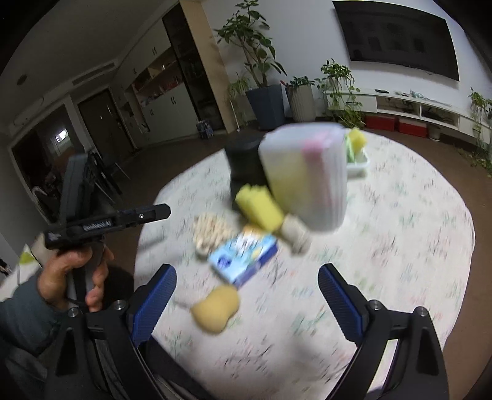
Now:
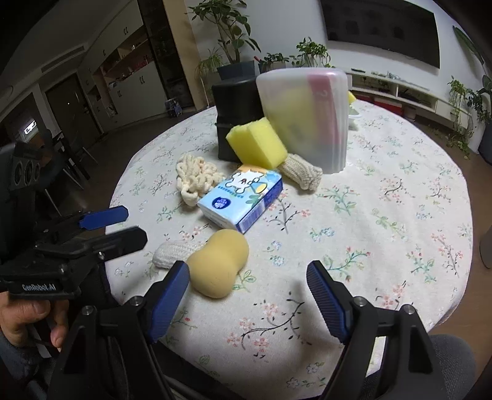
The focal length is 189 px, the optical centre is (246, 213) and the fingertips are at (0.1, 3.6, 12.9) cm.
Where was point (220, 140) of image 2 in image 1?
[232, 196]
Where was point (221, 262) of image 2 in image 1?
[216, 310]
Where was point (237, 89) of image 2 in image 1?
[246, 153]
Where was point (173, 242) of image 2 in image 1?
[187, 286]
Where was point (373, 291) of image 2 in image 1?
[332, 346]
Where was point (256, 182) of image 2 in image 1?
[253, 246]
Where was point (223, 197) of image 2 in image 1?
[226, 258]
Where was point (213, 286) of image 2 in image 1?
[209, 326]
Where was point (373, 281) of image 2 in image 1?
[335, 337]
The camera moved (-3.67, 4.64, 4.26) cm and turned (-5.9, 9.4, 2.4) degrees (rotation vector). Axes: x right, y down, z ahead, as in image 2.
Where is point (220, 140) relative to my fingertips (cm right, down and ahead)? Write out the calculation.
In image 1: (232, 196)
Lens distortion: too large to triangulate
Estimated depth ≈ 25.9 cm
Right of the camera ≈ -3.9 cm
Down from the camera ≈ -10.7 cm
Offset = (right, down, depth) - fingertips = (-3.9, -10.7, 25.9) - (0.1, 3.6, 12.9) = (-4.0, -14.3, 13.0) cm
Would closing now pinch that exact spot? no
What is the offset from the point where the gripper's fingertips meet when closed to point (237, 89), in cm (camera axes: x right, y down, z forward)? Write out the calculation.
In image 1: (246, 153)
Lens distortion: too large to triangulate
Estimated depth ≈ 19.8 cm
Right of the camera ≈ -1.1 cm
Down from the camera ≈ -15.5 cm
Offset = (right, down, depth) - fingertips = (-1.1, -15.5, 19.8) - (0.1, 3.6, 12.9) = (-1.2, -19.1, 6.9) cm
Would closing now pinch that exact spot? no
